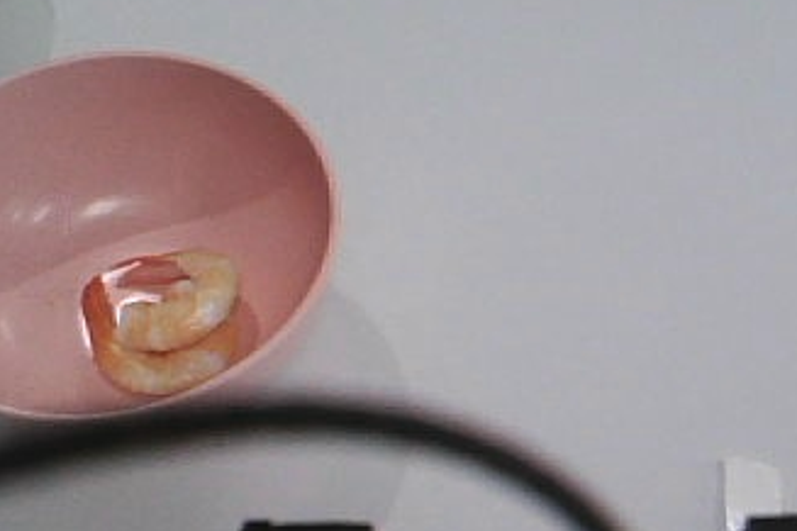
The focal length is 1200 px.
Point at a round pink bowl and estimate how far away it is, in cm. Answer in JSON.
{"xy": [84, 164], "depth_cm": 40.4}
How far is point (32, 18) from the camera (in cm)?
47.5
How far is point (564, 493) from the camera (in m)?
0.386
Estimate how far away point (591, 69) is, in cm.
49.0
